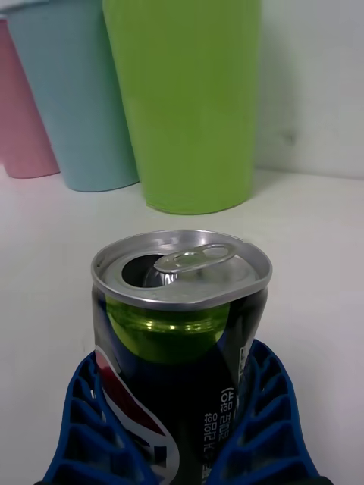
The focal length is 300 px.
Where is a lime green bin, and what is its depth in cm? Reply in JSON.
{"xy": [189, 89], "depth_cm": 27.6}
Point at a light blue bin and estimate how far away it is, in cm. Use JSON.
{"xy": [68, 63], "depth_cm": 34.0}
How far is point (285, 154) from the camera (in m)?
0.417
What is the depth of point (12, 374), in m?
0.194
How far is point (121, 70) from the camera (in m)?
0.294
